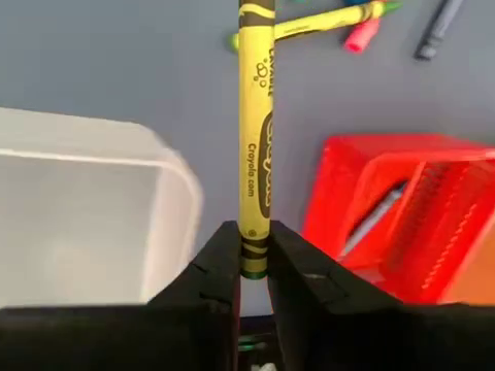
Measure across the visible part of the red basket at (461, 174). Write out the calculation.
True size ≈ 12.1 cm
Opposite edges: (327, 143), (481, 233)
Size in pixels = √((481 − 327)² + (233 − 143)²) = 178 px
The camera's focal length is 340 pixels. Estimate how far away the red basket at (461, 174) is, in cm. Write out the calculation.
Depth = focal length × true size / size in pixels = 340 × 12.1 / 178 = 23.1 cm
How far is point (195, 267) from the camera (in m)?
0.074
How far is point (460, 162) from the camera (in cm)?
22.7
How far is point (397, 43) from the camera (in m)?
0.197
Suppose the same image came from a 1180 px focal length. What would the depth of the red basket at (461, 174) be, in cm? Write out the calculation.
Depth = focal length × true size / size in pixels = 1180 × 12.1 / 178 = 80.2 cm
